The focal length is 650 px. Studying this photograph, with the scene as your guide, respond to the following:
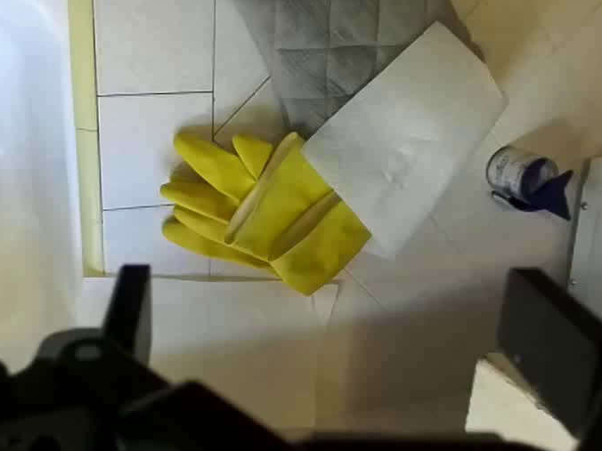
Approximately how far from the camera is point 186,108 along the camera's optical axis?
599 mm

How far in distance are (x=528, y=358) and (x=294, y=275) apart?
510mm

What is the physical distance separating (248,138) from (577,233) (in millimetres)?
472

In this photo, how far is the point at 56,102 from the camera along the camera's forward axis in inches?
23.32

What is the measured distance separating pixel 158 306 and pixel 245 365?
5.12 inches

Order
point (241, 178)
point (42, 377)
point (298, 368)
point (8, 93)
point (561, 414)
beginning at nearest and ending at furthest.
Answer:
1. point (42, 377)
2. point (561, 414)
3. point (241, 178)
4. point (8, 93)
5. point (298, 368)

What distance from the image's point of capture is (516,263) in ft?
2.76

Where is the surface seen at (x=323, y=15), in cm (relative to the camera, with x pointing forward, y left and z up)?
(58.7, -1.9, 18.6)

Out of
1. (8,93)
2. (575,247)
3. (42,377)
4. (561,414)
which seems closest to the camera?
(42,377)

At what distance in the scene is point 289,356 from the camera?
2.449 ft

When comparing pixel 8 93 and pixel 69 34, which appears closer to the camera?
pixel 69 34

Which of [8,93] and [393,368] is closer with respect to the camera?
[8,93]

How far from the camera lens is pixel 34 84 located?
669 mm

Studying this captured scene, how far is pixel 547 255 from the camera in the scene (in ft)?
2.82

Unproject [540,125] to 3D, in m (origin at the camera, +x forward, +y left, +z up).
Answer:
(0.799, -0.269, 0.115)

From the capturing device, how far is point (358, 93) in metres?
0.61

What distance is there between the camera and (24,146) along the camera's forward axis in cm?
71.1

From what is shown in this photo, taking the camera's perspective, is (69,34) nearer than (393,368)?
Yes

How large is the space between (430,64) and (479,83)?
54mm

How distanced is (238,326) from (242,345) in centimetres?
2.5

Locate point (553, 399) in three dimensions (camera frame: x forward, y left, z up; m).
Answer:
(0.146, -0.051, -0.036)

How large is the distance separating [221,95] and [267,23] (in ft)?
0.25

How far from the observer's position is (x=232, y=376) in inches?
28.51
